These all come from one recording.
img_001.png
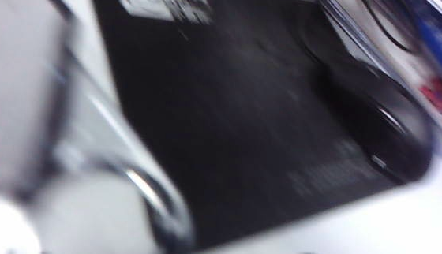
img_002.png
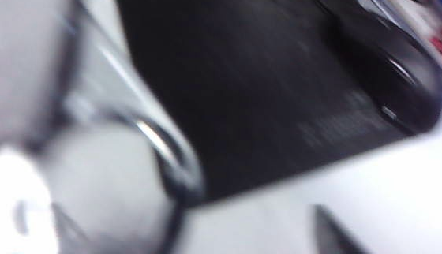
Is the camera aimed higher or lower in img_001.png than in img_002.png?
higher
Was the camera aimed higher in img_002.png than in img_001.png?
no
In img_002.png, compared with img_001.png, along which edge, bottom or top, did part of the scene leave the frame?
top
